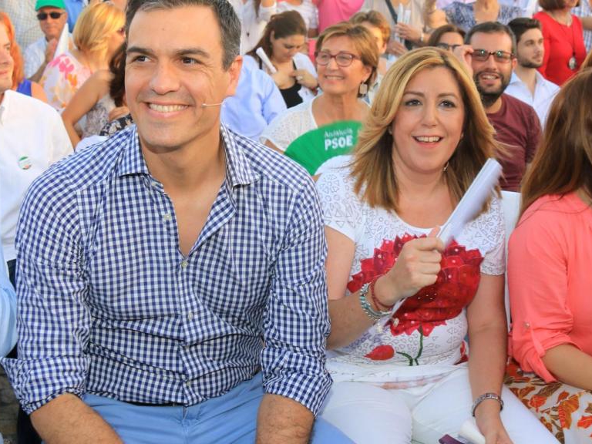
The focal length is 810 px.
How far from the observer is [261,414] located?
7.63 ft

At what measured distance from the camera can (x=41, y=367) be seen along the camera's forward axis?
2.18 meters

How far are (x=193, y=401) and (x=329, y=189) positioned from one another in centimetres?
96

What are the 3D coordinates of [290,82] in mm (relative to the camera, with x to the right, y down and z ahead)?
(-45, -1237, 7129)

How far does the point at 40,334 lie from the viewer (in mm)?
2203

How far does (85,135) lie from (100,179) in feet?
10.8

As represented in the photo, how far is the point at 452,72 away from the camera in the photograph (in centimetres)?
307

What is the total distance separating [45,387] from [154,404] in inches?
13.8

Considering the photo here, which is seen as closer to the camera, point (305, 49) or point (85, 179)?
point (85, 179)

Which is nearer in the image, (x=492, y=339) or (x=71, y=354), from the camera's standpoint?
(x=71, y=354)

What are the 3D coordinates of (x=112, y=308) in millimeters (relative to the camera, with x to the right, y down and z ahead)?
(-529, 250, 2300)

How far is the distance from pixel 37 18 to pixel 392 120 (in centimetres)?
561

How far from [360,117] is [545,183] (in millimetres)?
2222

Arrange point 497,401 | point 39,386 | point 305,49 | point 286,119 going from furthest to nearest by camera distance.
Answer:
1. point 305,49
2. point 286,119
3. point 497,401
4. point 39,386

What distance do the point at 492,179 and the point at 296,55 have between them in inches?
207

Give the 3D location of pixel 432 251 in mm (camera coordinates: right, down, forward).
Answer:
(404, 88, 2401)

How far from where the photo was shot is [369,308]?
2.57 meters

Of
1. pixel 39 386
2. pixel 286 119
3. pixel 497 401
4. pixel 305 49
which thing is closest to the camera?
pixel 39 386

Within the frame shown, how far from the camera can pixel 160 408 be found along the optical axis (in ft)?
7.78

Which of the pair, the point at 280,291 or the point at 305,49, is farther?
the point at 305,49

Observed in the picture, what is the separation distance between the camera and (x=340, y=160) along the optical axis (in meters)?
3.17

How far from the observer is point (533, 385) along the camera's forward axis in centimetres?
293

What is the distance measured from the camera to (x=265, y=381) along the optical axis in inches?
96.8
